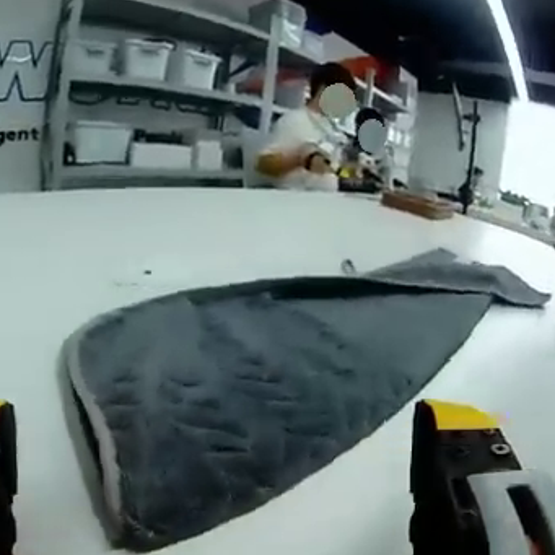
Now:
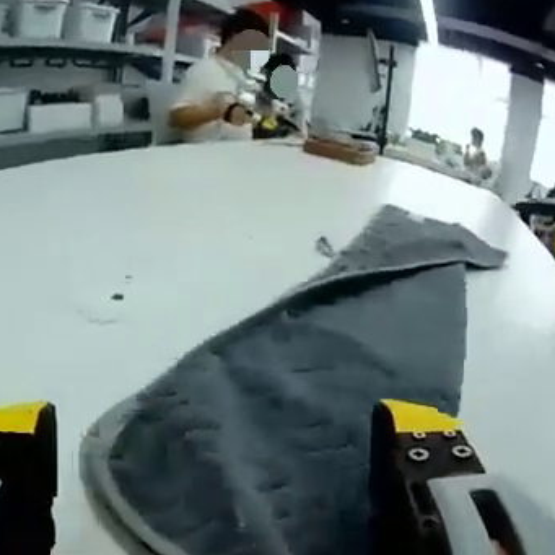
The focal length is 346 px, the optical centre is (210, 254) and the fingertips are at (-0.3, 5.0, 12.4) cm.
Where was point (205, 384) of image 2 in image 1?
[180, 314]
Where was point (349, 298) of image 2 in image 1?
[339, 299]
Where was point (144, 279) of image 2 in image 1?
[174, 264]
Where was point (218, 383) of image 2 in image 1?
[191, 316]
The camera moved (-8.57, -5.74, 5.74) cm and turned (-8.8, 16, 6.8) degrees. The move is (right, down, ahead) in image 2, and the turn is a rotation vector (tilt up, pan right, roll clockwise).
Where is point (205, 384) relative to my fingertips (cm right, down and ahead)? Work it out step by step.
In image 1: (180, 314)
Lens distortion: small
With the camera's turn undone = (180, 314) rotated by (8.8, -16, -6.8) degrees = (84, 271)
Disparity in x = 84 - 205 = -121 px
Pixels from centre = 84 - 210 = -126 px
Depth = (focal length × move right - pixels from centre × move ahead) / disparity = (346 × (-8.57) - (-126) × 5.74) / (-121) = (-2965.22 - (-723.24)) / (-121) = -2241.98 / (-121) = 18.5 cm
Right of the camera ≈ -0.3 cm
Down from the camera ≈ 7.4 cm
From the fingertips = (right, down, depth) - fingertips = (-0.3, 7.4, 18.5) - (-0.3, 5.0, 12.4) = (0.0, 2.4, 6.1) cm
Between the fingers? no
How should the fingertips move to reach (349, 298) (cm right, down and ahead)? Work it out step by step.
In image 1: (339, 299)
Lens distortion: small
With the camera's turn undone = (339, 299) rotated by (8.8, -16, -6.8) degrees = (238, 235)
Disparity in x = 238 - 349 = -111 px
Pixels from centre = 238 - 210 = 28 px
Depth = (focal length × move right - pixels from centre × move ahead) / disparity = (346 × (-8.57) - 28 × 5.74) / (-111) = (-2965.22 - 160.72) / (-111) = -3125.94 / (-111) = 28.2 cm
Right of the camera ≈ 12.1 cm
Down from the camera ≈ 3.8 cm
From the fingertips = (right, down, depth) - fingertips = (12.1, 3.8, 28.2) - (-0.3, 5.0, 12.4) = (12.4, -1.2, 15.8) cm
Between the fingers? no
